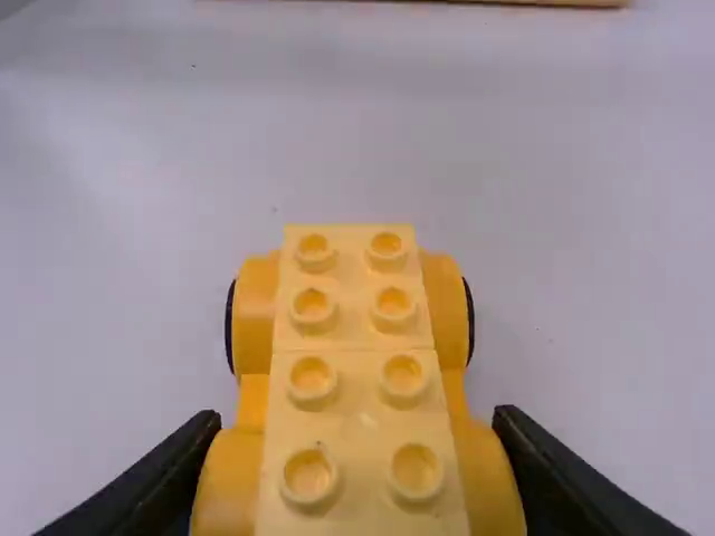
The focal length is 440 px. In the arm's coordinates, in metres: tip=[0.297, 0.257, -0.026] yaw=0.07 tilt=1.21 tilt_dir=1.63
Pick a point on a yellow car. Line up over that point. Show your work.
Yellow car: at (352, 346)
Going straight down, the gripper lands at: (362, 433)
Offset right in the picture ≈ -0.003 m
Offset up in the picture ≈ 0.006 m
Picture right, in the arm's axes = (cos(yaw), sin(yaw)) = (cos(0.07), sin(0.07)) = (0.998, 0.070)
Picture up, in the arm's axes = (-sin(yaw), cos(yaw)) = (-0.070, 0.998)
Move = offset right * picture right + offset up * picture up = -0.003 * (0.998, 0.070) + 0.006 * (-0.070, 0.998) = (-0.003, 0.006) m
New position = tip + move = (0.297, 0.257) + (-0.003, 0.006) = (0.294, 0.263) m
Distance to move = sqrt((-0.003)^2 + 0.006^2) = 0.007 m
Lined up before moving (within 0.02 m)? 0.007 < 0.02, so yes
